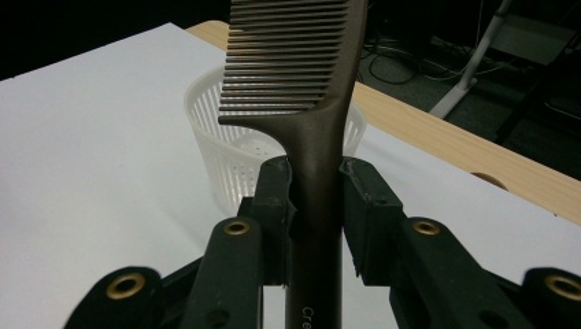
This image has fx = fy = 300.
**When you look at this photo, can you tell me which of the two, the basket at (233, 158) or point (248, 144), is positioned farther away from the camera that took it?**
Point (248, 144).

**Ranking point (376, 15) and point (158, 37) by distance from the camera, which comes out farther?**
Point (376, 15).

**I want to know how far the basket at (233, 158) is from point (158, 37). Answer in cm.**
39 cm.

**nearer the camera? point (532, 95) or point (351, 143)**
Point (351, 143).

